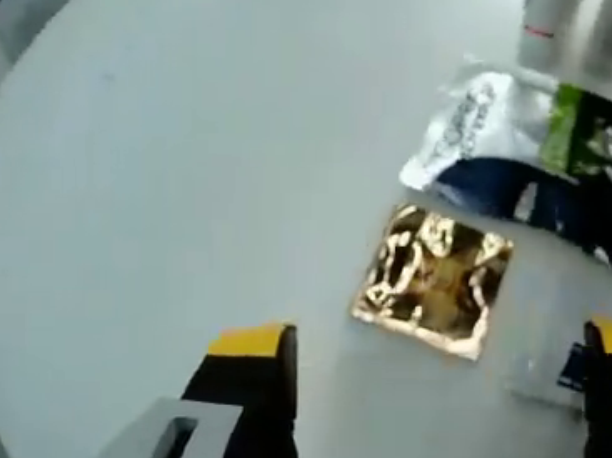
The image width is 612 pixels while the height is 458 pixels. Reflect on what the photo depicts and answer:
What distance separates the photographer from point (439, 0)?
0.227 m

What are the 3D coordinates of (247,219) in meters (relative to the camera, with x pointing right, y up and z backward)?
(-0.033, 0.005, -0.199)

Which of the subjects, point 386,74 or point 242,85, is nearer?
point 386,74

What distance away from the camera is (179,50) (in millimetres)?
289

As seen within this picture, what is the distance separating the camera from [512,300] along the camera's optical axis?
14.2 centimetres

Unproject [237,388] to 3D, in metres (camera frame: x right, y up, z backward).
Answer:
(-0.020, -0.040, -0.084)

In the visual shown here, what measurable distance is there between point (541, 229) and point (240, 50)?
25.2 cm

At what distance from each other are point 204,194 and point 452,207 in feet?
0.480

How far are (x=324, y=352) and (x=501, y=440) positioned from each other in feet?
0.300

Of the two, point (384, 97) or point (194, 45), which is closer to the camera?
point (384, 97)

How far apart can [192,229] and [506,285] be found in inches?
6.89

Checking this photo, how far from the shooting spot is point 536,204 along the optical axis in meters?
0.149

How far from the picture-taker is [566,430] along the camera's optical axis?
0.112 metres

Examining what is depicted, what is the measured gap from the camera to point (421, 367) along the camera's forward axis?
0.146 m

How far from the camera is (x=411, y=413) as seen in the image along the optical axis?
0.140 meters

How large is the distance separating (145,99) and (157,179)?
0.093m

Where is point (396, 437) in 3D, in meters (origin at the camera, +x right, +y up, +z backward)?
(0.032, -0.096, -0.139)

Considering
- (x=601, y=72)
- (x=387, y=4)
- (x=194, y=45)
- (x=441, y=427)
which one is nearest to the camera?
(x=441, y=427)

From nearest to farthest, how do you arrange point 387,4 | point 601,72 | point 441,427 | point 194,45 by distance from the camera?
point 441,427 < point 601,72 < point 387,4 < point 194,45

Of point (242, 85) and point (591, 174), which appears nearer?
point (591, 174)

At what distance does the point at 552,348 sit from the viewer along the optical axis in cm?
12.8

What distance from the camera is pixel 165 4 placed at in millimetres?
349

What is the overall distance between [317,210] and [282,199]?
22 millimetres
